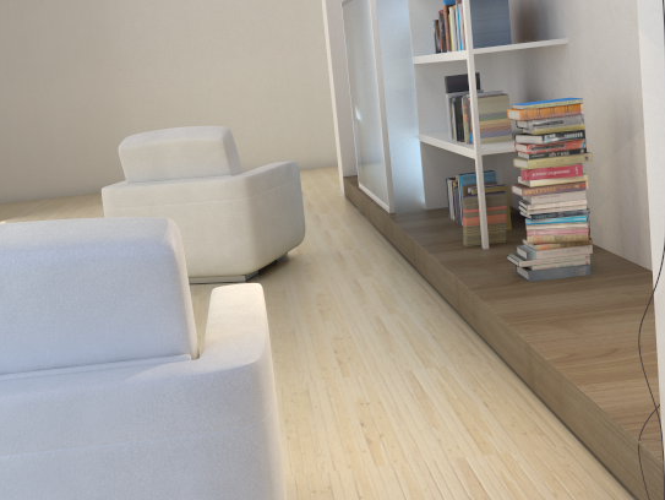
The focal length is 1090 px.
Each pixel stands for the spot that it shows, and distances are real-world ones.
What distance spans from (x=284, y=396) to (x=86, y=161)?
29.2 ft

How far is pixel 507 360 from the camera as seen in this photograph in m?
3.81

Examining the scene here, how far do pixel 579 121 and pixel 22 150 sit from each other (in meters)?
8.91

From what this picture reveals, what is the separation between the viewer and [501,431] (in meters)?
3.18

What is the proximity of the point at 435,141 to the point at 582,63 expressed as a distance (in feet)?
4.46

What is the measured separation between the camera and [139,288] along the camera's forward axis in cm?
198

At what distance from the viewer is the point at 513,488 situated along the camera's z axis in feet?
9.07

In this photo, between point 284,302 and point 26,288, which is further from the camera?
point 284,302

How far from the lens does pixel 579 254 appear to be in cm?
439

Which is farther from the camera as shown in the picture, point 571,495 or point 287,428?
point 287,428

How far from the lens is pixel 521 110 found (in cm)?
428

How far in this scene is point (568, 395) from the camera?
3090mm

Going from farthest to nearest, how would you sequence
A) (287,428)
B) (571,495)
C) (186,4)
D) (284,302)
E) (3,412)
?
(186,4) > (284,302) > (287,428) > (571,495) > (3,412)

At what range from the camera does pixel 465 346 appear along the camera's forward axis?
4139 millimetres

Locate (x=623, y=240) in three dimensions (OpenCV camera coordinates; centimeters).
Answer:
(120, -4, 465)

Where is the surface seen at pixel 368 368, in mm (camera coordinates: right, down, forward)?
(126, 428, 3961)

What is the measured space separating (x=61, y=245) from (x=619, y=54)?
10.1ft

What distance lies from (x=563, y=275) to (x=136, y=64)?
8.46 meters

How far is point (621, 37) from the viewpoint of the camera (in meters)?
4.40

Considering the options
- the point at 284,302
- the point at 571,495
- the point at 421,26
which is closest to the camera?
the point at 571,495

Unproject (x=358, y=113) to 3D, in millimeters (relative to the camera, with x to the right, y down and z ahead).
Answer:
(181, -982, 7859)

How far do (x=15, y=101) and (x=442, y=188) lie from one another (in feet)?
22.3

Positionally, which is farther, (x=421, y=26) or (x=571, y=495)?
(x=421, y=26)
